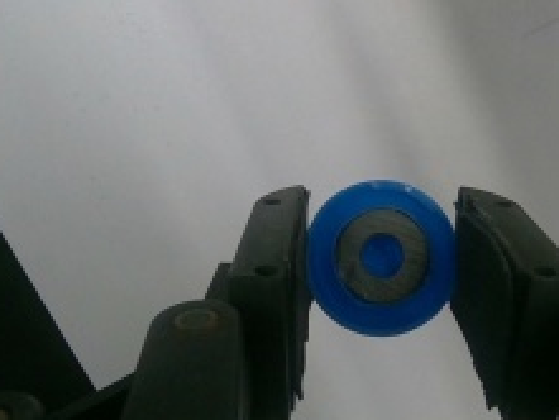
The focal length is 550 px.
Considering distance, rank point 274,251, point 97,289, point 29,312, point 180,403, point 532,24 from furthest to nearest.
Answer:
point 29,312
point 97,289
point 532,24
point 274,251
point 180,403

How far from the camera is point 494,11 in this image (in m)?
0.20

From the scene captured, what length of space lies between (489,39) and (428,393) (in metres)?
0.14

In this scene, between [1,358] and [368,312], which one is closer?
[368,312]

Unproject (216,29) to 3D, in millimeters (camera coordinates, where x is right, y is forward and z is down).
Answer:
(-22, 206, -66)

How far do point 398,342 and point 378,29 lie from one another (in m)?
0.12

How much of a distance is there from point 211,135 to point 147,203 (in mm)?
36

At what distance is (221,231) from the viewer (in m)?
0.22

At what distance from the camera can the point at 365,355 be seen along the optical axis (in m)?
0.22

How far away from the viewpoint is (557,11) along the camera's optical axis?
0.20m

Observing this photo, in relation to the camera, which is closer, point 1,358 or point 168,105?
point 168,105

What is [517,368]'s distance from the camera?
7.6cm

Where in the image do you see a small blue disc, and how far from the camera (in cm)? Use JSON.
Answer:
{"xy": [380, 261], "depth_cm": 8.8}

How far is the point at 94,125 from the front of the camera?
0.703 feet

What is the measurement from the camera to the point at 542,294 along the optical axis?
7.2 cm

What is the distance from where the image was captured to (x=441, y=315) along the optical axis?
21.2 cm

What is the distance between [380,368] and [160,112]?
13.1 centimetres

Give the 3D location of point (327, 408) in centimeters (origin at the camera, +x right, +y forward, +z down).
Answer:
(2.0, 22.0, 8.0)
